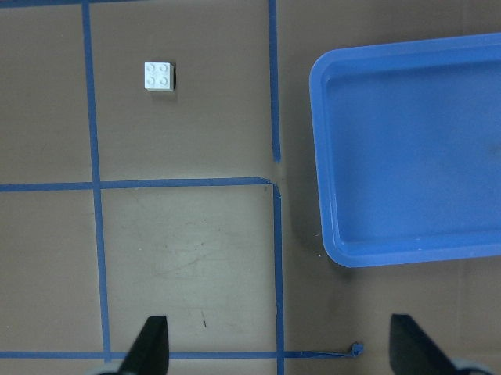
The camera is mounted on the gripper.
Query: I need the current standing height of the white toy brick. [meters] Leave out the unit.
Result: 0.021
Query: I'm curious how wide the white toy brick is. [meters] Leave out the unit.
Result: 0.035
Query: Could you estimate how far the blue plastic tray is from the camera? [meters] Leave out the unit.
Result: 0.464
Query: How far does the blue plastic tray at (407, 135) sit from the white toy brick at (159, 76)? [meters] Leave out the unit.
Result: 0.323
